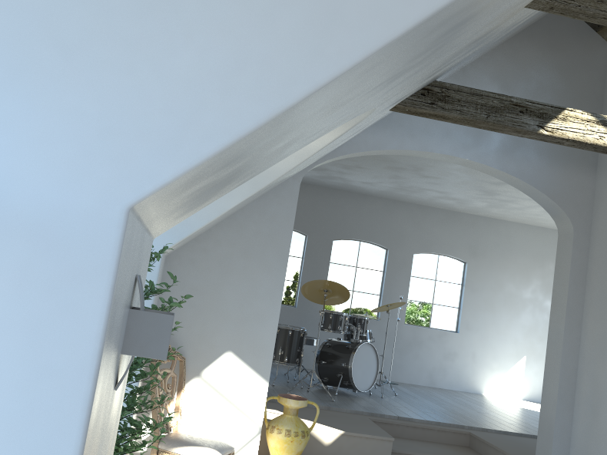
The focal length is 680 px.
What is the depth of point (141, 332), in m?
1.926
